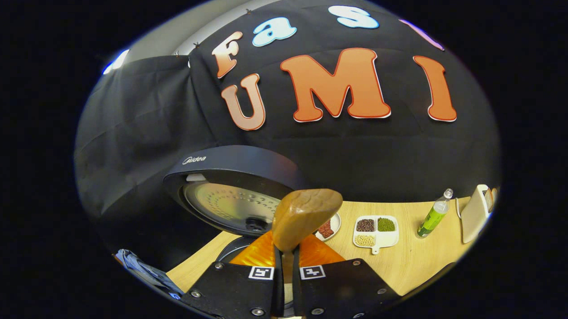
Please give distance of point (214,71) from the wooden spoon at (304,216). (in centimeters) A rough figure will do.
93 cm
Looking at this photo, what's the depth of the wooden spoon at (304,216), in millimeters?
74 mm
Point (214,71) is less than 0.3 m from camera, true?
no
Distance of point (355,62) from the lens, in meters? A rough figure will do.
0.34 m
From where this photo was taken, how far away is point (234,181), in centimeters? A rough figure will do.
10 cm
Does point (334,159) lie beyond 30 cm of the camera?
yes
